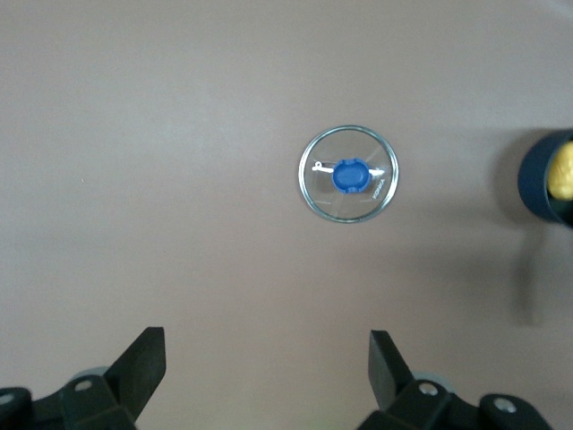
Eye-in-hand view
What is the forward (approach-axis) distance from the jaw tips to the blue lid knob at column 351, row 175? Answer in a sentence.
The along-axis distance from the fingertips to the blue lid knob at column 351, row 175 works out to 16.4 inches.
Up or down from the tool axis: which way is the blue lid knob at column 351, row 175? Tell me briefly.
You'd move up.
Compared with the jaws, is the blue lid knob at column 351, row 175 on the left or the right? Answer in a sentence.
To reach the blue lid knob at column 351, row 175, the hand has to go right.
